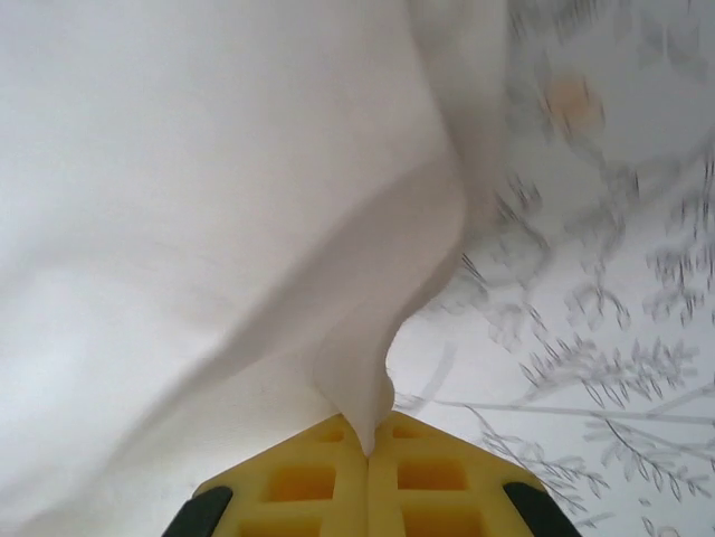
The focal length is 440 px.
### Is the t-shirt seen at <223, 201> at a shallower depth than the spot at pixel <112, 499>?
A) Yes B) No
A)

